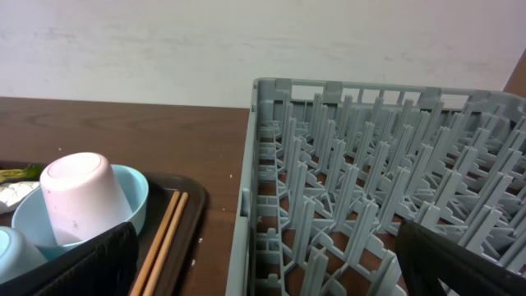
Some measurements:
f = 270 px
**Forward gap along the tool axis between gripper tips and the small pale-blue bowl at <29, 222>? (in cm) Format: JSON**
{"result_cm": 12.7}

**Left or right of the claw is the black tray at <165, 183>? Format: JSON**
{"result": "left"}

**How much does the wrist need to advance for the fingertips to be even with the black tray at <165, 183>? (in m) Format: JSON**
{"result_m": 0.240}

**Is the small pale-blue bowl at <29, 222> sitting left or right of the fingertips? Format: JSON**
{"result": "left"}

